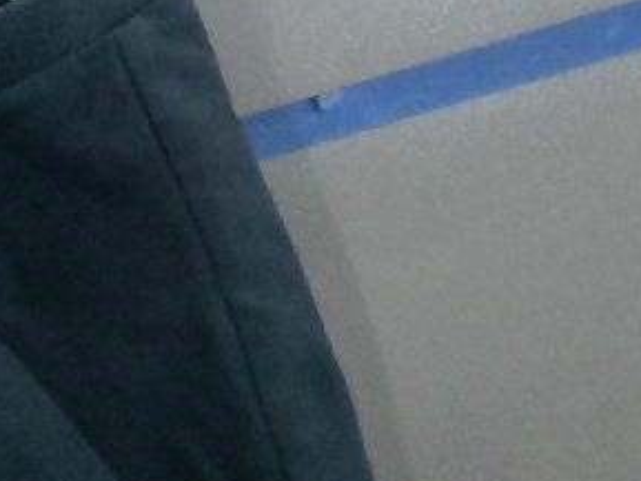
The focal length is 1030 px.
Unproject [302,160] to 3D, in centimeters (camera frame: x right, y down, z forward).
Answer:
(-0.3, -1.5, 19.5)

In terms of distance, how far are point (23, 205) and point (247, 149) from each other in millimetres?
44

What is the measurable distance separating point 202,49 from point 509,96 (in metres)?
0.06

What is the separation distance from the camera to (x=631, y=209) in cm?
19.0

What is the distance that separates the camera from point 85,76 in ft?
0.62

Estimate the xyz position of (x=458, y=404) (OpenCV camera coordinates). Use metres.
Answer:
(0.023, 0.028, 0.181)

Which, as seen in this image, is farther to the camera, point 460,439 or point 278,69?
point 278,69

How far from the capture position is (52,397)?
18.6cm

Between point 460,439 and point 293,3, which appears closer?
point 460,439

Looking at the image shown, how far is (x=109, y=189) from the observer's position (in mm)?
189

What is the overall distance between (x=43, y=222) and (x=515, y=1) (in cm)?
10.1

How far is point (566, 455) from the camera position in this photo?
180mm

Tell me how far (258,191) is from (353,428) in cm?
4.5

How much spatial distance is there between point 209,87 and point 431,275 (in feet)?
0.18

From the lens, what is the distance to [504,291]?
0.19 m

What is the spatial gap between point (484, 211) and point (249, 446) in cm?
5.9

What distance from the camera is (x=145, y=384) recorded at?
0.606 feet

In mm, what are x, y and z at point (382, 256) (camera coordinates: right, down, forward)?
(11, 3, 188)

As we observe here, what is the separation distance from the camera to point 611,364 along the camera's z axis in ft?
0.60

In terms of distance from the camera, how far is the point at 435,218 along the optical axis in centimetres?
19.0
